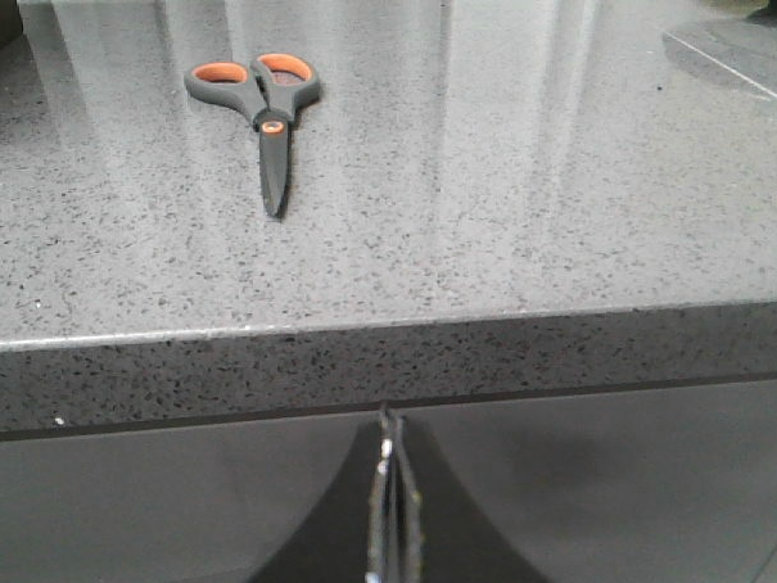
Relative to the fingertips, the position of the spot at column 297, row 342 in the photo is higher.
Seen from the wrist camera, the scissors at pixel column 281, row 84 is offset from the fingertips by 6.7 cm to the left.
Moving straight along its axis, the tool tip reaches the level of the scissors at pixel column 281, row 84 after 32.1 cm.
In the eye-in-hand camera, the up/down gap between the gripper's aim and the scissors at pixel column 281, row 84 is 5.6 cm up.
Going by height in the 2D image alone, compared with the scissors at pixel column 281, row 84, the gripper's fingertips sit lower.
